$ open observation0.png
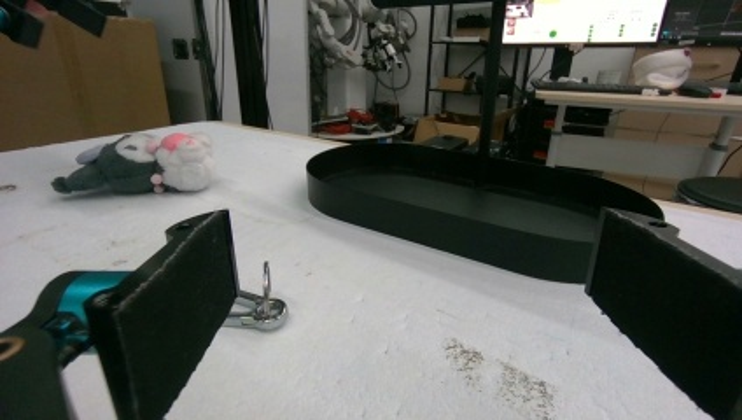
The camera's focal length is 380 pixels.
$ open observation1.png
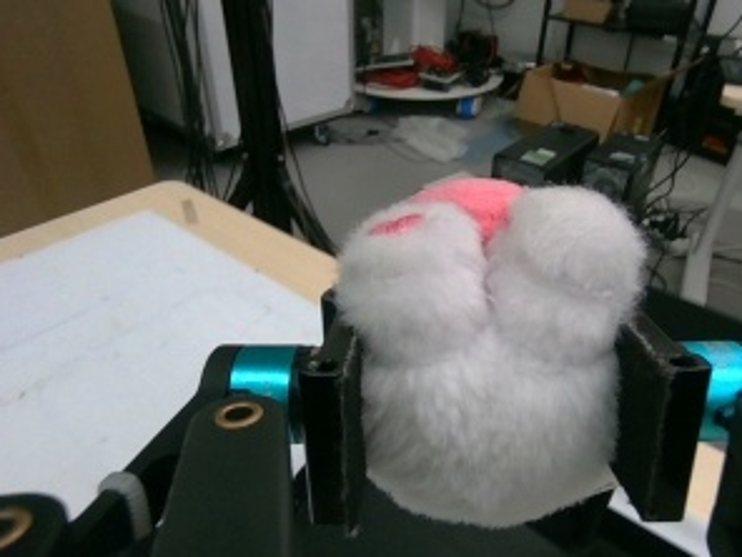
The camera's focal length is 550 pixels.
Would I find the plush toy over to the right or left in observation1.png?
right

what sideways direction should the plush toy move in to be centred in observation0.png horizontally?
right

